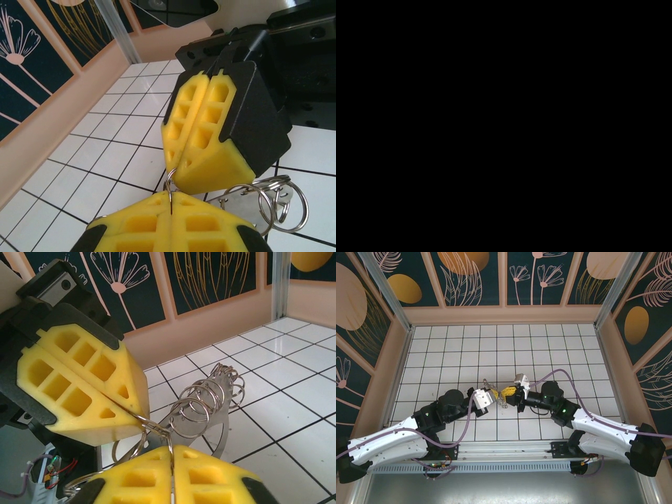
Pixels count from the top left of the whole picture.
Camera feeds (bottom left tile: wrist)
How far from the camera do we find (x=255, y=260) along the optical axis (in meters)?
0.690

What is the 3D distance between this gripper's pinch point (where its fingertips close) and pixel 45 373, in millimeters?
72

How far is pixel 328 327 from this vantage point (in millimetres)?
617

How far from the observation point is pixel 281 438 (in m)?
0.351

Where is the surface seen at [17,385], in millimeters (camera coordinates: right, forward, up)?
(-67, 92, -3)

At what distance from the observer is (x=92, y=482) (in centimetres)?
6.2

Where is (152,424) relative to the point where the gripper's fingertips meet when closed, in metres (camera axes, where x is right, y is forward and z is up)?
(-0.009, 0.005, 0.013)

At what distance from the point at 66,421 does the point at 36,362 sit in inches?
1.26

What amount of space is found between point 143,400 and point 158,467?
37 millimetres

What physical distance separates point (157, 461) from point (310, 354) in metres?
0.586

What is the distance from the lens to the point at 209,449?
367mm

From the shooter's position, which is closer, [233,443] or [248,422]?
[233,443]

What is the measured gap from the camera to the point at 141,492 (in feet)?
0.190

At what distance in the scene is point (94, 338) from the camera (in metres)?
0.099

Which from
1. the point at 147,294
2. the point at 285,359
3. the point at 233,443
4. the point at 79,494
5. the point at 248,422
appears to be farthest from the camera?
the point at 147,294

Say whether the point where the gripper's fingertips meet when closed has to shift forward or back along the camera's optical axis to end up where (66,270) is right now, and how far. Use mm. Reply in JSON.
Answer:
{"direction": "forward", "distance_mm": 33}

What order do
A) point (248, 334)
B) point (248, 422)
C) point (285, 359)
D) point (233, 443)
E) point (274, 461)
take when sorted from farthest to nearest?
point (248, 334) > point (285, 359) > point (248, 422) > point (233, 443) > point (274, 461)

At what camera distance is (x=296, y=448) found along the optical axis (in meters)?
0.328

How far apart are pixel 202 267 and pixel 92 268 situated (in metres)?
0.333

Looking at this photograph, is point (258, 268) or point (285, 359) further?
point (258, 268)

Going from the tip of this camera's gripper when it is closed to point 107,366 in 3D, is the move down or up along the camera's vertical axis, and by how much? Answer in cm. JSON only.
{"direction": "up", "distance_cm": 4.1}

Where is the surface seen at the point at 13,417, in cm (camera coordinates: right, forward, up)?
(-9.8, 13.0, -2.4)

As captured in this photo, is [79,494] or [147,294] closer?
[79,494]

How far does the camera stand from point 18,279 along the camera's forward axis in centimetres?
11.7

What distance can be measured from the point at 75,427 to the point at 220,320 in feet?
2.417

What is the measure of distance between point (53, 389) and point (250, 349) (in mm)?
609

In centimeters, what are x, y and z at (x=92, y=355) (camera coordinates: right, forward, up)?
(-3.8, 10.3, 1.2)
